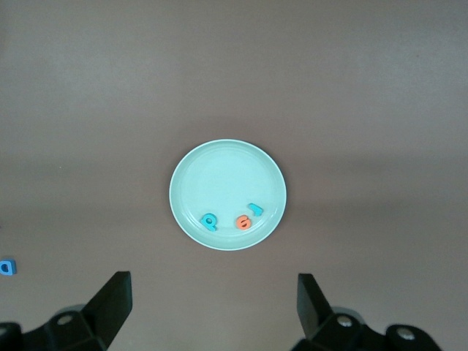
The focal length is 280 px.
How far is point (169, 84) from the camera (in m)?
0.459
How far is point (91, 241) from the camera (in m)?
0.535
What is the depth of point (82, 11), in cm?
43.7
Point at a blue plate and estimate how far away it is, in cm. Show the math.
Location: (228, 186)
Edges: (170, 195), (286, 195)
Size in pixels = 286 − 170 = 116 px
True size ≈ 19.8 cm
Distance from the camera = focal length × true size / size in pixels = 280 × 19.8 / 116 = 47.8 cm
